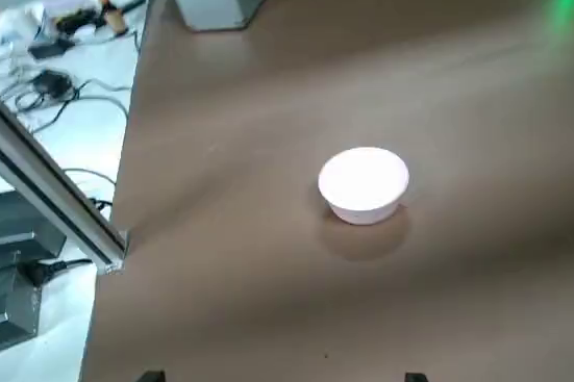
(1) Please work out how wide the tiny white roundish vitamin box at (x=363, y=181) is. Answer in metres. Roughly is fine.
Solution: 0.12 metres
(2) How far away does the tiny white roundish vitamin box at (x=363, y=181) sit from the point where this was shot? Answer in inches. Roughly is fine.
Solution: 22 inches
